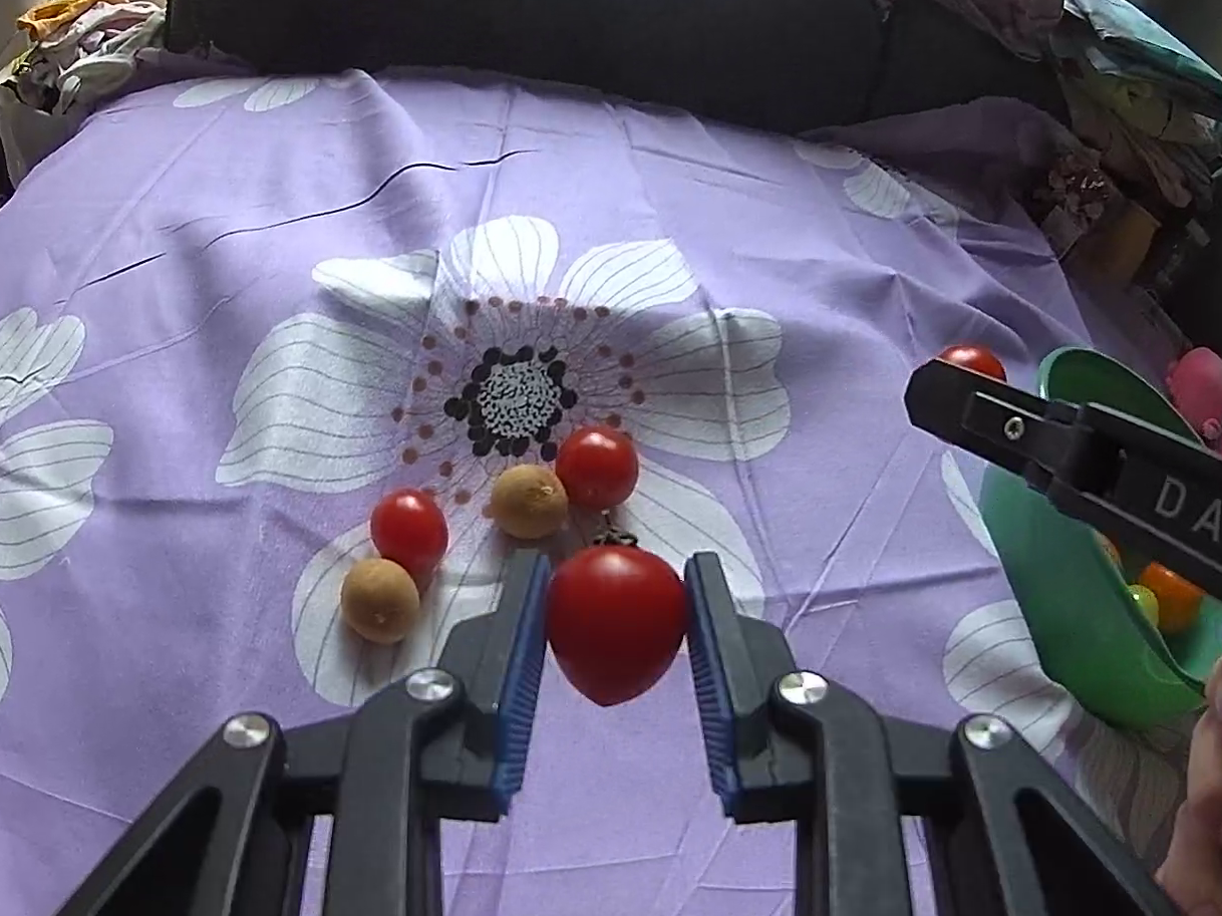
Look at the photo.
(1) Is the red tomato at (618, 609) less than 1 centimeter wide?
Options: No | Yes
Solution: No
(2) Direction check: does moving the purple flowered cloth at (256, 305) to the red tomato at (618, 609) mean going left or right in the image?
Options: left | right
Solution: right
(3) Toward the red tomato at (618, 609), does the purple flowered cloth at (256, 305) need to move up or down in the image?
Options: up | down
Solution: down
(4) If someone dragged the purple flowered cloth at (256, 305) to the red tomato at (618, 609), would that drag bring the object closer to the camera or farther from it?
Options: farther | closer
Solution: closer
